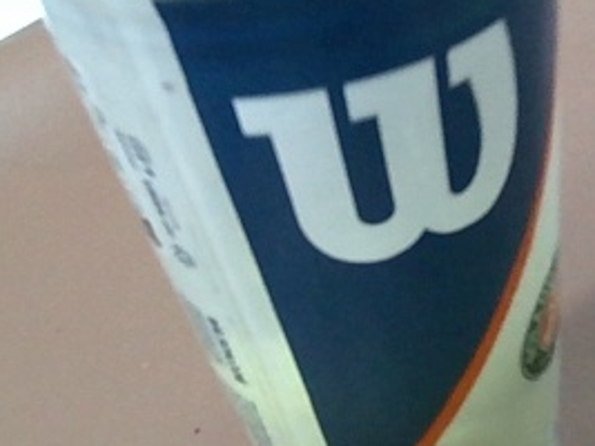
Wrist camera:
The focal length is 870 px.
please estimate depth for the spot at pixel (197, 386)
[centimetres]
~31.1 cm
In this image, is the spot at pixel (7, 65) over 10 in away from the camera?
Yes
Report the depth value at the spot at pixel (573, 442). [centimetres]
~26.2 cm
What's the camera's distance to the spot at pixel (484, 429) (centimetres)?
~15.7 cm
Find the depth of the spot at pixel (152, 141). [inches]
~4.4 in
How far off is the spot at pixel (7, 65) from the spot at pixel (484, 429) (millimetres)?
~391 mm
